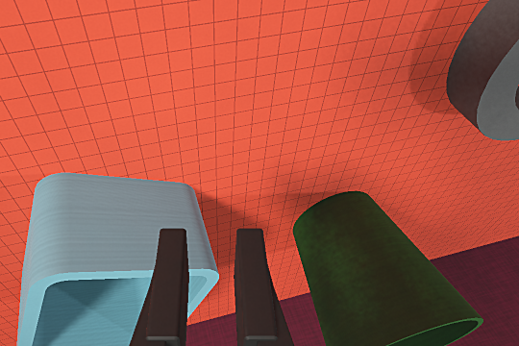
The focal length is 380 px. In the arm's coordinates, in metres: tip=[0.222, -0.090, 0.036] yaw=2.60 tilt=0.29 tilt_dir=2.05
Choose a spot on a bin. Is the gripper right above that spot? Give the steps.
Bin: pixel (103, 245)
Going straight down, the gripper lands at: (166, 98)
Offset right in the image ~ -0.039 m
Offset up in the image ~ -0.041 m
Image right, in the arm's axes = (cos(yaw), sin(yaw)) = (cos(2.60), sin(2.60)) = (-0.857, 0.516)
Image up, in the arm's axes = (-sin(yaw), cos(yaw)) = (-0.516, -0.857)
Move = offset right * image right + offset up * image up = -0.039 * (-0.857, 0.516) + (-0.041) * (-0.516, -0.857) = (0.055, 0.015) m
New position = tip + move = (0.222, -0.090) + (0.055, 0.015) = (0.277, -0.075) m
Distance to move = sqrt(0.055**2 + 0.015**2) = 0.057 m
Lined up (within 0.02 m)? 0.057 >= 0.02, so no
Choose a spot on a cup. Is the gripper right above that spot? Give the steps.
Cup: pixel (375, 279)
Going straight down, the gripper lands at: (166, 98)
Offset right in the image ~ 0.100 m
Offset up in the image ~ -0.098 m
Image right, in the arm's axes = (cos(yaw), sin(yaw)) = (cos(2.60), sin(2.60)) = (-0.857, 0.516)
Image up, in the arm's axes = (-sin(yaw), cos(yaw)) = (-0.516, -0.857)
Move = offset right * image right + offset up * image up = 0.100 * (-0.857, 0.516) + (-0.098) * (-0.516, -0.857) = (-0.035, 0.136) m
New position = tip + move = (0.222, -0.090) + (-0.035, 0.136) = (0.187, 0.046) m
Distance to move = sqrt((-0.035)**2 + 0.136**2) = 0.140 m
Lined up (within 0.02 m)? 0.140 >= 0.02, so no
